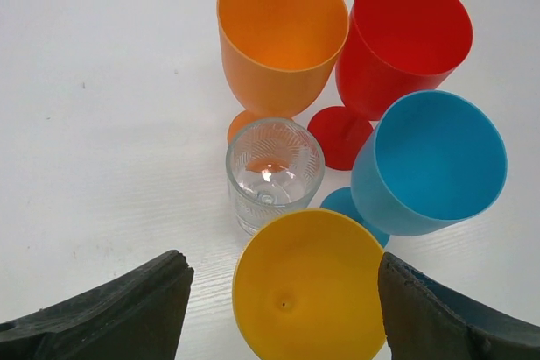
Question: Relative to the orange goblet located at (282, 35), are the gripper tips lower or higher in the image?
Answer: lower

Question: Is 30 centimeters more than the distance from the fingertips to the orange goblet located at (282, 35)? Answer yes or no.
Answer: yes

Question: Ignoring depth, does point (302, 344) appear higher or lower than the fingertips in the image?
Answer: lower

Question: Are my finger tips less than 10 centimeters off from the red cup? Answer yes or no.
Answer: no

